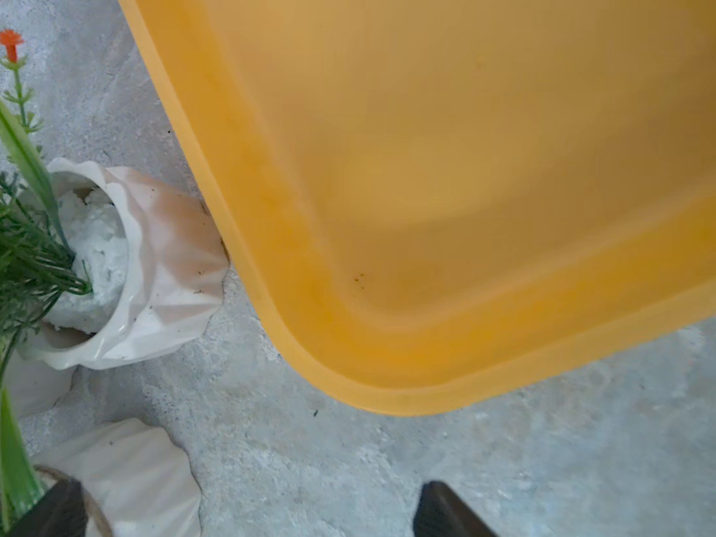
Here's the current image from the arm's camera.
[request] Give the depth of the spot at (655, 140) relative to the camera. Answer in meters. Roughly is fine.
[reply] ~0.21 m.
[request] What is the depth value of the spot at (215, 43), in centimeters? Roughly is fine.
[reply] ~23 cm.
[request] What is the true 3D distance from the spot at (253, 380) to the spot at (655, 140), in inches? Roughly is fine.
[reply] ~8 in.
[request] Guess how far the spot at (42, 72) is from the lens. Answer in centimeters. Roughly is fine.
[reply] ~24 cm.
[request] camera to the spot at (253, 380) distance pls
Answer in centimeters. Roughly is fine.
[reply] ~22 cm.
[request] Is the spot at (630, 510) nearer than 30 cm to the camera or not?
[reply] Yes.
